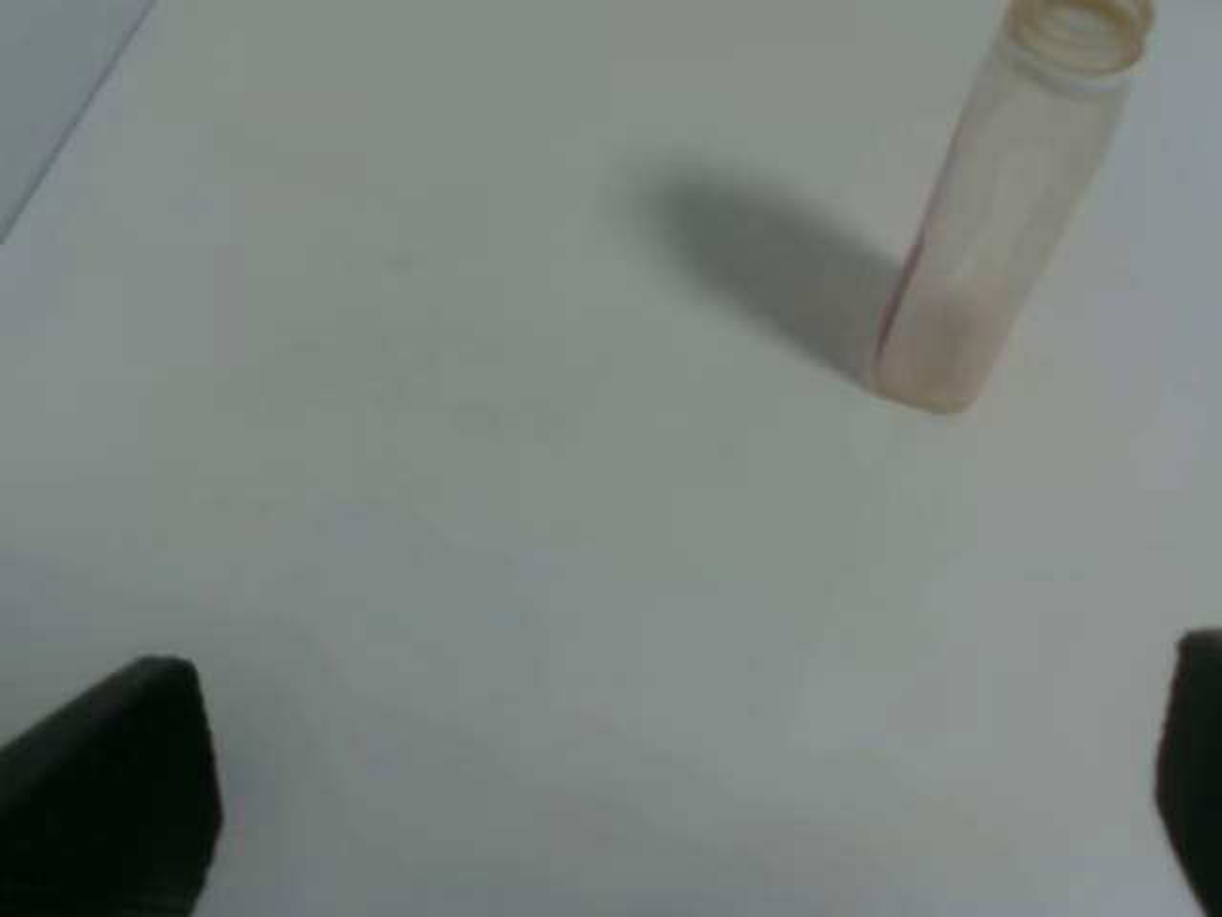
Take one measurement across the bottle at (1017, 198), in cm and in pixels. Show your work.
Physical size ~ 4.1 cm
Edges: (943, 168), (1067, 218)
Apparent size = sqrt((1067 - 943)**2 + (218 - 168)**2) = 134 px
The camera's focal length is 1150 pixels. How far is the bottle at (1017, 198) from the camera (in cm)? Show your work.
Distance = focal length * physical size / apparent size = 1150 * 4.1 / 134 = 35.2 cm
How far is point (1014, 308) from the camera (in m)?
0.405
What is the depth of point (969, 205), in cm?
36.5
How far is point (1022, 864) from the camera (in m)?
0.352
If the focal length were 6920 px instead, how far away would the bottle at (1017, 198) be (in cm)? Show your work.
Distance = focal length * physical size / apparent size = 6920 * 4.1 / 134 = 211.7 cm
